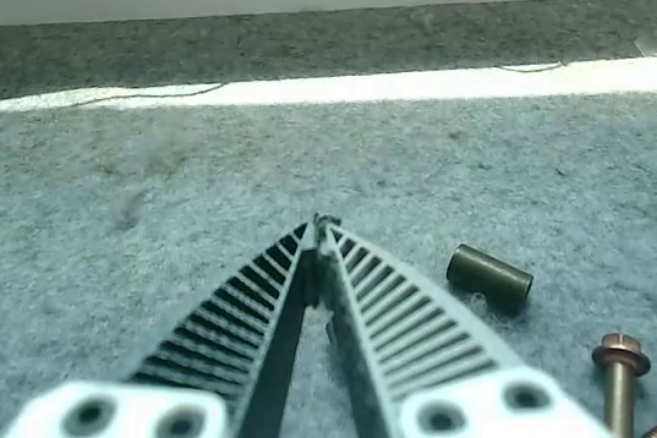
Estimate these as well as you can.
Which direction, left or right, would you tug the copper bolt at (623,359) to get it farther from the middle of the image? Format: JSON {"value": "right"}
If the goal is to get the metal cylinder at (476,272) nearer the photo's vertical midline, should I tap its left or right side? Format: JSON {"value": "right"}
If the metal cylinder at (476,272) and the copper bolt at (623,359) swapped places, which one would move rightward in the picture, the metal cylinder at (476,272) or the copper bolt at (623,359)? Format: JSON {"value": "the metal cylinder"}
